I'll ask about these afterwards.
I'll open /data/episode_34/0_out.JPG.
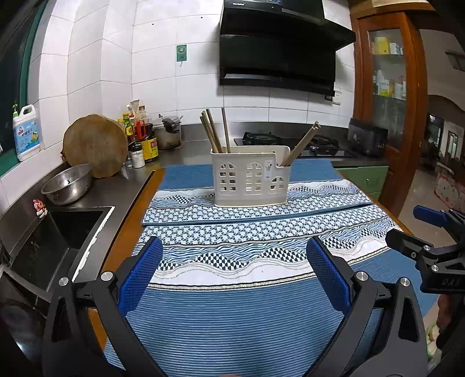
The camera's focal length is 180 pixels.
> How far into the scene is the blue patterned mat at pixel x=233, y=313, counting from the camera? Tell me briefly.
21.8 centimetres, roughly.
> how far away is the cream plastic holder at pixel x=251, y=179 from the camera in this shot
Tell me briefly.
42.3 centimetres, roughly.
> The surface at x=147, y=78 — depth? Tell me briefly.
Roughly 96.5 centimetres from the viewpoint.
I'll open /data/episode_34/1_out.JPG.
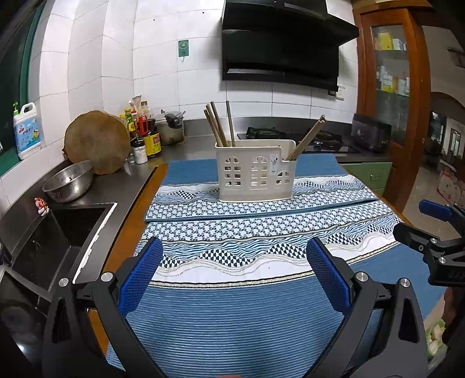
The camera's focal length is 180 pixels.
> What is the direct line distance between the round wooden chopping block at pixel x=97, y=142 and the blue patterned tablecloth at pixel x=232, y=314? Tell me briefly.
Estimated: 81.0 centimetres.
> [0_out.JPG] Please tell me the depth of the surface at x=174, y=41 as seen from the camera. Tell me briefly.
Depth: 86.7 centimetres.
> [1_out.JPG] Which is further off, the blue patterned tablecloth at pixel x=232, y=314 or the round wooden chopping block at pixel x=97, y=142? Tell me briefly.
Probably the round wooden chopping block.
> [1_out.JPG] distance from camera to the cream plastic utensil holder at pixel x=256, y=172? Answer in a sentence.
The depth is 41.0 centimetres.
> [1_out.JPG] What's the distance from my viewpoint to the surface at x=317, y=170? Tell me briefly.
Depth: 60.2 centimetres.
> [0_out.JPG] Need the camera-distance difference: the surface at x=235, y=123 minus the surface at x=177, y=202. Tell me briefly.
About 72.9 centimetres further away.
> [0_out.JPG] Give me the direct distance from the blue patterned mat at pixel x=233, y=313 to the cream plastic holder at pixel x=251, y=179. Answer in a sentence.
The distance is about 29.3 centimetres.
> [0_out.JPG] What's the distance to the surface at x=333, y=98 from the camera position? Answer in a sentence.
The surface at x=333, y=98 sits about 120.5 centimetres away.
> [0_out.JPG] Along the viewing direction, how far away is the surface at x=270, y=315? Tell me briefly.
About 21.2 centimetres.
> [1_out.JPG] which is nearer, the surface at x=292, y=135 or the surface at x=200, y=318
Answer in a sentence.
The surface at x=200, y=318 is the nearer one.
